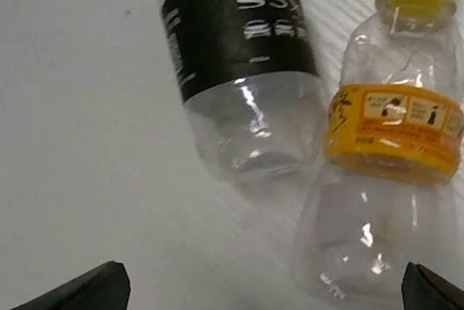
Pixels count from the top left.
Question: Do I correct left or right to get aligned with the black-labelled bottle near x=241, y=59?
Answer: left

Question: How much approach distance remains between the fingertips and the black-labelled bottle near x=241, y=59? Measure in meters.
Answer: Around 0.088 meters forward.

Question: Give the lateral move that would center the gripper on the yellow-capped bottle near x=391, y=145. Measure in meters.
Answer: That's 0.045 meters to the right.

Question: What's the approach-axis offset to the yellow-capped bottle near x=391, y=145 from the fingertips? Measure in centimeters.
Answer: 5.9 centimeters or so.

